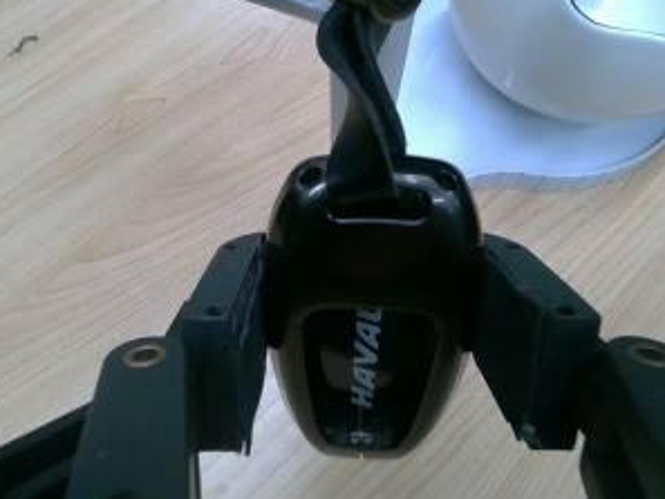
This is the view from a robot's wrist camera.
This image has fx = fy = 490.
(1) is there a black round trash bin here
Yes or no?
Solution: no
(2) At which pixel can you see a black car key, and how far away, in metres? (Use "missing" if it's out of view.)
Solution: (366, 312), 0.094 meters
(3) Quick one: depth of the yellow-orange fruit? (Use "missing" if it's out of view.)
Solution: missing
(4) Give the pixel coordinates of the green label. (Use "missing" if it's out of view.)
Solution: missing
